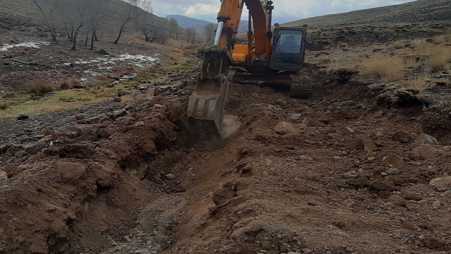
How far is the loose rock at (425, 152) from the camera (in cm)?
487.9
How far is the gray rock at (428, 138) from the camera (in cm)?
548.0
